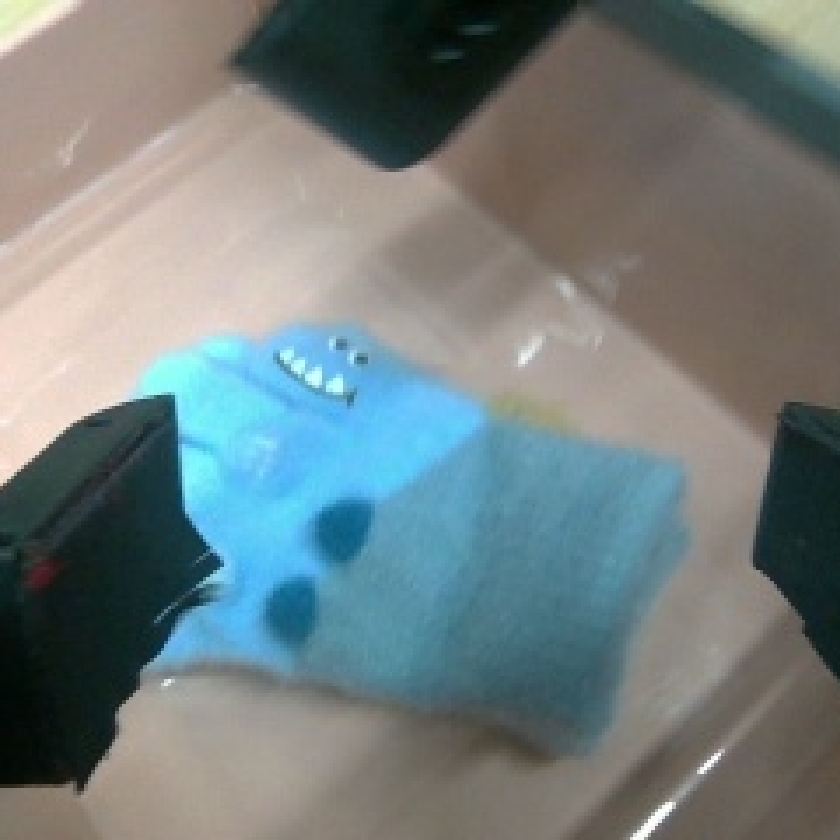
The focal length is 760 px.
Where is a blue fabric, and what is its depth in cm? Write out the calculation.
Location: (449, 544)
Edges: (365, 694), (431, 379)
Apparent size = √((431 − 365)² + (694 − 379)²) = 322 px
Physical size ≈ 7.0 cm
Depth = focal length × physical size / apparent size = 760 × 7.0 / 322 = 16.5 cm
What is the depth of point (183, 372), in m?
0.188
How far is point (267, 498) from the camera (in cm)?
16.5
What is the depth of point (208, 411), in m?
0.179
